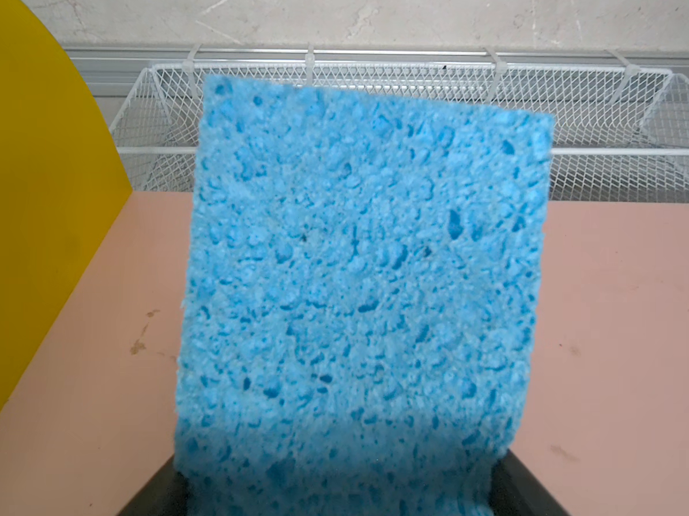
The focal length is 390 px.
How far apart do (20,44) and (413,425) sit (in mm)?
173

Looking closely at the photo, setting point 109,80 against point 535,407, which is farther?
point 109,80

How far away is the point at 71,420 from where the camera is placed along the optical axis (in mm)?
129

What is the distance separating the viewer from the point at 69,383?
138mm

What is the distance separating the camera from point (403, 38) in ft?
1.046

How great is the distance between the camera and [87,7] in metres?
0.295

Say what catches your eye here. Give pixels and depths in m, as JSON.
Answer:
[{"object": "light blue sponge", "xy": [363, 285], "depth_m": 0.068}]

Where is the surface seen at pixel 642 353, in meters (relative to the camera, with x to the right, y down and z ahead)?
(0.118, 0.035, 0.156)

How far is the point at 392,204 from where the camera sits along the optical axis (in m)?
0.067

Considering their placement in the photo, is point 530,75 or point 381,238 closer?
point 381,238

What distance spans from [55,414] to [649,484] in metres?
0.193

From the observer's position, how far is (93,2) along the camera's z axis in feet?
0.962

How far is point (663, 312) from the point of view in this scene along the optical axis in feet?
0.557

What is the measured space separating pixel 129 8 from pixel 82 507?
1.068 ft

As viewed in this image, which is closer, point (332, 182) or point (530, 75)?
point (332, 182)

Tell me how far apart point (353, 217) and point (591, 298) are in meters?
0.154

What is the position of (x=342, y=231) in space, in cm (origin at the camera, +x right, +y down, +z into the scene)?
(0.0, -0.5, 6.7)

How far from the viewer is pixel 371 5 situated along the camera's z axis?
0.301m
